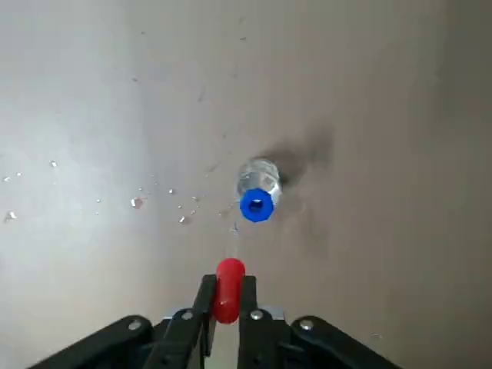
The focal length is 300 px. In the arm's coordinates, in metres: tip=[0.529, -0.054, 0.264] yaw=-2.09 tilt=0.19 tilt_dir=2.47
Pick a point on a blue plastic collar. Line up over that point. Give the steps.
Blue plastic collar: pixel (259, 191)
Going straight down, the gripper lands at: (243, 190)
Error right in the picture ≈ 0.016 m
Error up in the picture ≈ 0.000 m
Picture right, in the arm's axes = (cos(yaw), sin(yaw)) = (cos(-2.09), sin(-2.09)) = (-0.496, -0.868)
Picture up, in the arm's axes = (-sin(yaw), cos(yaw)) = (0.868, -0.496)
Move = error right × picture right + error up × picture up = 0.016 × (-0.496, -0.868) + 0.000 × (0.868, -0.496) = (-0.008, -0.014) m
Goal = tip + move = (0.529, -0.054) + (-0.008, -0.014) = (0.521, -0.068) m
Length of the move = √((-0.008)² + (-0.014)²) = 0.016 m
Lined up before moving (within 0.02 m)? 0.016 < 0.02, so yes
